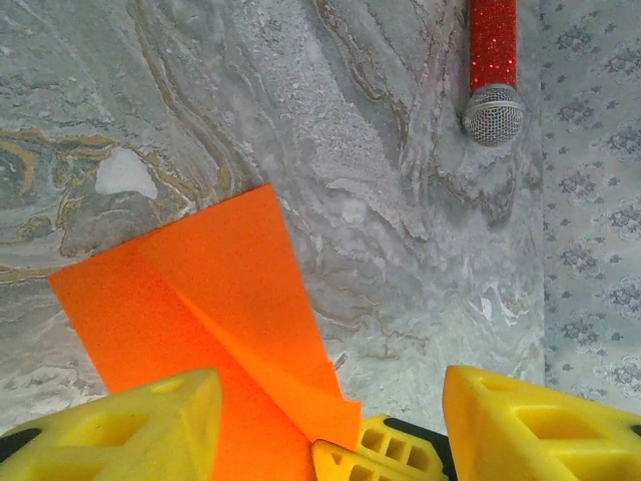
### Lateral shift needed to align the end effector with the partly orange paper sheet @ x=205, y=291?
2.1 in left

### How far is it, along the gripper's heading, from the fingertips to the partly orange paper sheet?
2.7 in

